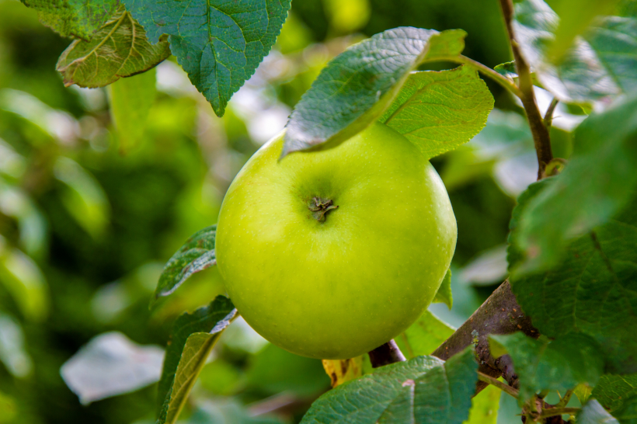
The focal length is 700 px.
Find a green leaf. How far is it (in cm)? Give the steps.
Pixel: (363, 84)
Opposite edges: (282, 152), (459, 29)
Apparent size = sqrt((459 - 282)**2 + (152 - 29)**2) = 216 px
Physical size ~ 6.3 cm
Distance = focal length * physical size / apparent size = 700 * 6.3 / 216 = 20.4 cm
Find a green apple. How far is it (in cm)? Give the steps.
Pixel: (336, 242)
Opposite edges: (229, 291), (446, 191)
Apparent size = sqrt((446 - 229)**2 + (291 - 191)**2) = 239 px
Physical size ~ 8.2 cm
Distance = focal length * physical size / apparent size = 700 * 8.2 / 239 = 24.0 cm
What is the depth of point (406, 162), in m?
0.244
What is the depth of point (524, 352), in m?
0.208
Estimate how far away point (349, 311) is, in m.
0.235
